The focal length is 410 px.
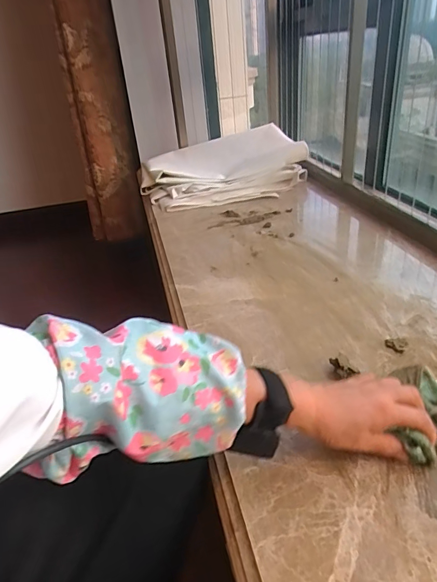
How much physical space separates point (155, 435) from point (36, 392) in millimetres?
111

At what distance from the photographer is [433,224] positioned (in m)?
0.82

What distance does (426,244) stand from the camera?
2.649 feet

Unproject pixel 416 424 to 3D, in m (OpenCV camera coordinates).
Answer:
(0.195, 0.132, 0.406)

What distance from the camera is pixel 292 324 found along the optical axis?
0.64 meters

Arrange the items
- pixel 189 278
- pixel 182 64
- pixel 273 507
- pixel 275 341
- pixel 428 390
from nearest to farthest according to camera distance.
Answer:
1. pixel 273 507
2. pixel 428 390
3. pixel 275 341
4. pixel 189 278
5. pixel 182 64

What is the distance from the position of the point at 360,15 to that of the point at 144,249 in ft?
3.47

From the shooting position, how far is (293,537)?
0.37m

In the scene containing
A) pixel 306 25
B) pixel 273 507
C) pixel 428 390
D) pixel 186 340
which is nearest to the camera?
pixel 186 340

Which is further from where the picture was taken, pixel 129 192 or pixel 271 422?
pixel 129 192

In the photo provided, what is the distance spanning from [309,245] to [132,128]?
45.27 inches

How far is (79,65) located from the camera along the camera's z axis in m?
1.59

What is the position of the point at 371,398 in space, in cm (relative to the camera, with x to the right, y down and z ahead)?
(15.0, 10.5, 40.3)

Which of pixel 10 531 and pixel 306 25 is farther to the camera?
pixel 306 25

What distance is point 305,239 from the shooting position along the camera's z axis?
0.90 m

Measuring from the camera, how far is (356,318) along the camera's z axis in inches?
25.00

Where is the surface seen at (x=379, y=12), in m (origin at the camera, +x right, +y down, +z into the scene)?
(0.355, -0.614, 0.908)

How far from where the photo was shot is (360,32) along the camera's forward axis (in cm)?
95.6

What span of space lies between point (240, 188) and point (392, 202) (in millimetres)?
434

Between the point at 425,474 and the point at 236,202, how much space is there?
2.899 feet

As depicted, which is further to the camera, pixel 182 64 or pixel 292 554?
pixel 182 64

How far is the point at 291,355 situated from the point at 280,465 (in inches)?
6.85

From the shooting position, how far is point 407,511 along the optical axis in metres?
0.38
